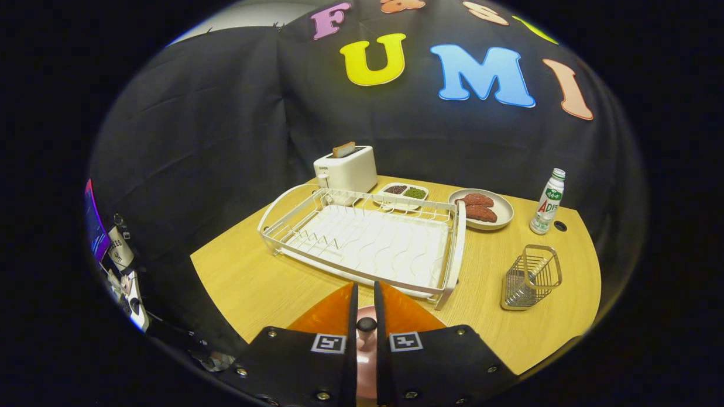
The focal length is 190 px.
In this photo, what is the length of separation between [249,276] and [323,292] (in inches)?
7.61

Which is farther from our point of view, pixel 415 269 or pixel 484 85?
pixel 484 85

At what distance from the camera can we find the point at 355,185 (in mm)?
587

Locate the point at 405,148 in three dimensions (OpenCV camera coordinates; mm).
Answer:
(168, -247, 710)

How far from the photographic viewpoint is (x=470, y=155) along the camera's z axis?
23.02 inches

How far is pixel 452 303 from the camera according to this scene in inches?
9.59

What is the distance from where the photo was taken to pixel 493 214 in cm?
43.3

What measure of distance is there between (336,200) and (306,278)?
0.942 ft

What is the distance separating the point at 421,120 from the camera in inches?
24.31

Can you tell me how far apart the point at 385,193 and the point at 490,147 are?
0.418m

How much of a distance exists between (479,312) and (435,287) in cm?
9.6

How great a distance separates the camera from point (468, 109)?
50.3 centimetres

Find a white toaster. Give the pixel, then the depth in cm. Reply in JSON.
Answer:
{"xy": [346, 169], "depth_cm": 53.2}

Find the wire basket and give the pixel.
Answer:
(531, 277)

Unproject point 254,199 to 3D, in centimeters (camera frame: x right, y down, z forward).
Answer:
(-54.5, -2.9, 87.0)

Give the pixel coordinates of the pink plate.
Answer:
(367, 364)

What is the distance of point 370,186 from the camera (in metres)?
0.676

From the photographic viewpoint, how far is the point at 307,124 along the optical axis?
860 mm

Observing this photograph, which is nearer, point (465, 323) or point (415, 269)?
point (465, 323)

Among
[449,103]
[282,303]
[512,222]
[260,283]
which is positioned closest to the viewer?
[282,303]

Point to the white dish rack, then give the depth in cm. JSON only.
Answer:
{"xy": [362, 239], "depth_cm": 43.3}

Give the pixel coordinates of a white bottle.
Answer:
(548, 203)
